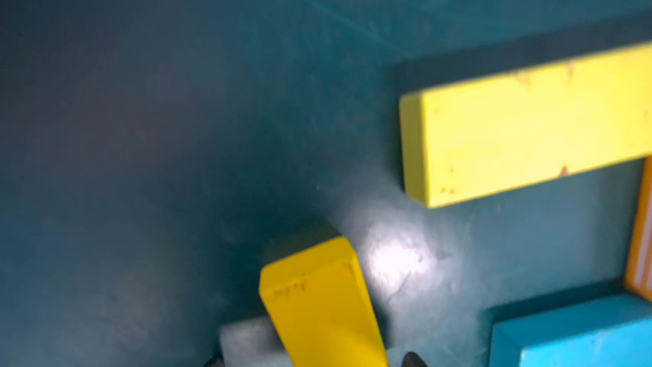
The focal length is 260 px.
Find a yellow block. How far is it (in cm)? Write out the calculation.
Position in the image: (505, 131)
Endpoints: (534, 67), (558, 176)
Size in pixels = √((558 − 534)² + (176 − 67)²) = 112 px
Physical size ≈ 3.0 cm
Distance = focal length × physical size / size in pixels = 260 × 3.0 / 112 = 7.0 cm
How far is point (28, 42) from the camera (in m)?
0.061
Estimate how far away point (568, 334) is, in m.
0.097
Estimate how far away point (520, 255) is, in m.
0.096
